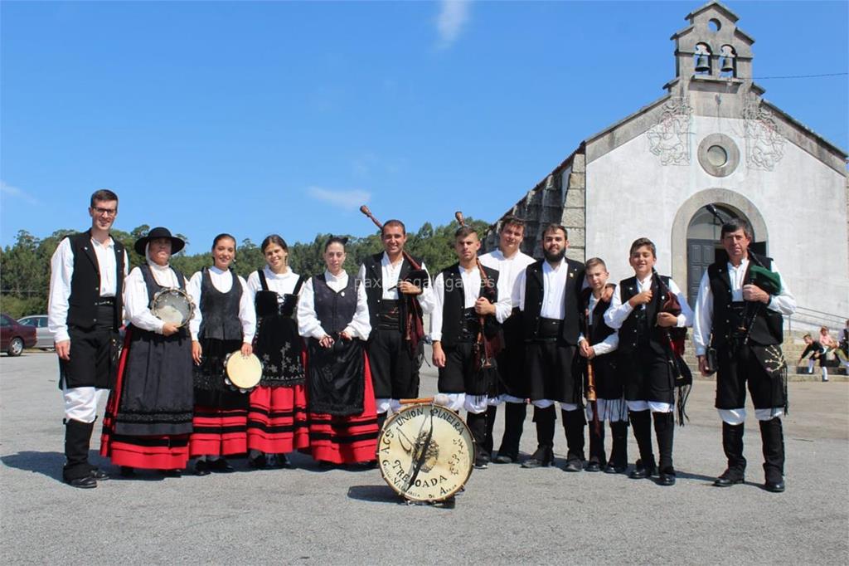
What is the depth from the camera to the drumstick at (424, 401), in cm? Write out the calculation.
Opposite edges: (398, 400), (450, 401)
Real size across the line of sight ~ 38.3 cm
Size in the image = sqrt((450 - 398)**2 + (401 - 400)**2) = 52 px
Focal length ~ 760 px
Distance = focal length * real size / size in the image = 760 * 38.3 / 52 = 559.8 cm
